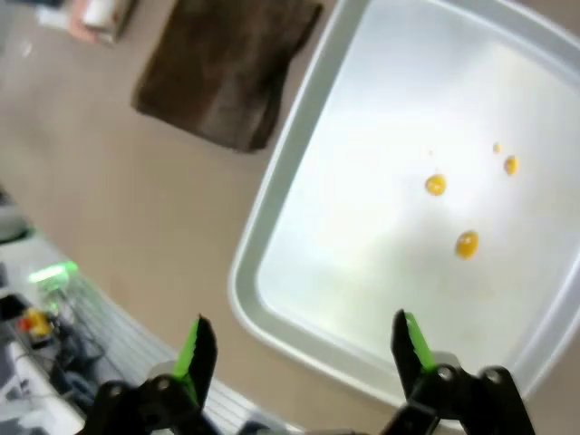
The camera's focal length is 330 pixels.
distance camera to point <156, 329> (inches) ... 15.1
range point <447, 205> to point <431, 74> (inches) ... 4.3
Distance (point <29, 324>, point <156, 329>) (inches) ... 25.2
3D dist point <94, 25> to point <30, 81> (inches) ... 11.3
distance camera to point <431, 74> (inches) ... 9.4
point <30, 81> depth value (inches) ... 17.1
